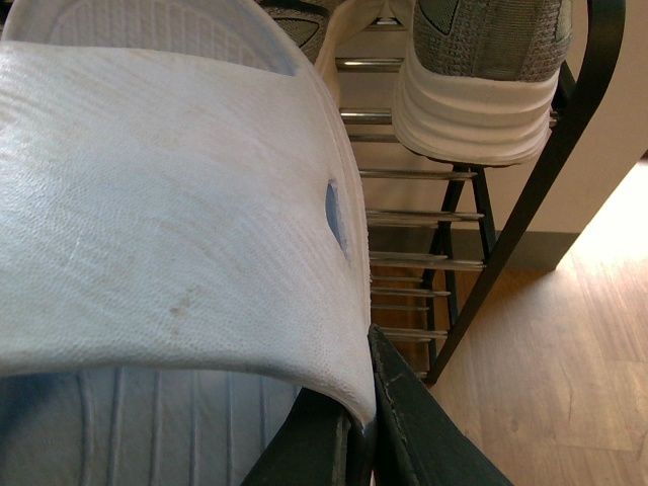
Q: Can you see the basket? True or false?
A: False.
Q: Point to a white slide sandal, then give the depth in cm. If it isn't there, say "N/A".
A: (173, 203), 6 cm
